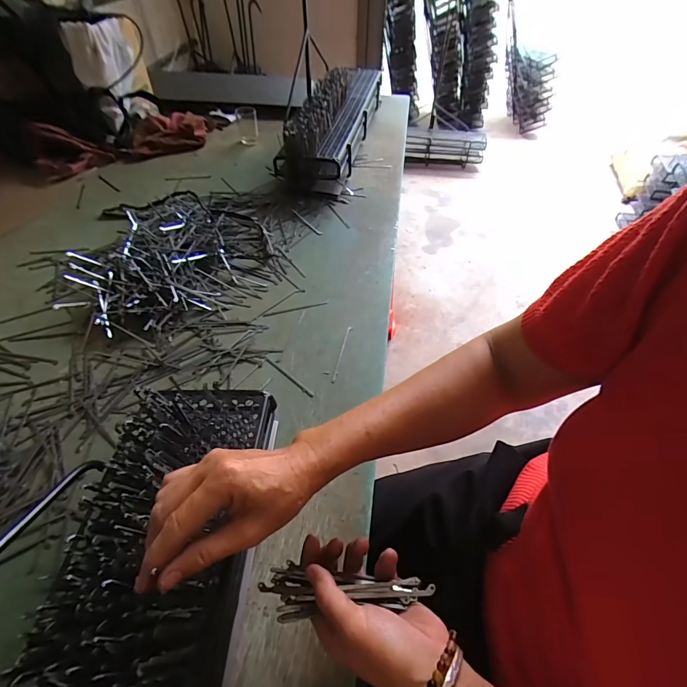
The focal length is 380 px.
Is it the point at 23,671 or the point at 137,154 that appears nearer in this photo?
the point at 23,671

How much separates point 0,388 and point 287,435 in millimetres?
420

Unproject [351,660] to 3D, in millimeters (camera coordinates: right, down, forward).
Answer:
(6, 219, 261)

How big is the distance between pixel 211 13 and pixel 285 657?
2192 mm

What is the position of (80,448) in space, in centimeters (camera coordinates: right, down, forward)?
(-33.3, 13.2, 47.9)

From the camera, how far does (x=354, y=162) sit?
1002 millimetres

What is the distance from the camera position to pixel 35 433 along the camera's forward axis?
19.33 inches

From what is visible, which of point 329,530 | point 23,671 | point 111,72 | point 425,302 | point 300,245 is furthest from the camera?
point 425,302

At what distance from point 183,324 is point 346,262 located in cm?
30.9

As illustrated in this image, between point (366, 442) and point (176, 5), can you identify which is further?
point (176, 5)

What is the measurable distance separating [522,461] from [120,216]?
89.5 cm

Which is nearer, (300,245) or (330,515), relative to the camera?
(330,515)

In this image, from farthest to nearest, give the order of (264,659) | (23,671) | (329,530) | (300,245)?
(300,245), (329,530), (264,659), (23,671)

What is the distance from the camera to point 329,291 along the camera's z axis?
66.3cm

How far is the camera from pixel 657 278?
0.217 meters

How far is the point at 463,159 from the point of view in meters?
2.362

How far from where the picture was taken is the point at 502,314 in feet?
4.900

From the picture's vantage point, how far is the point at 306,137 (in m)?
0.811

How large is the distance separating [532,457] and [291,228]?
2.014 feet

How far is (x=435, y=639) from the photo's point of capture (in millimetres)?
263

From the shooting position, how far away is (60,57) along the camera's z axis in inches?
37.64

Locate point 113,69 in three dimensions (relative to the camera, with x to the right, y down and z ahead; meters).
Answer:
(-0.587, -0.698, 0.965)

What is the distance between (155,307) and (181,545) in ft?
1.497
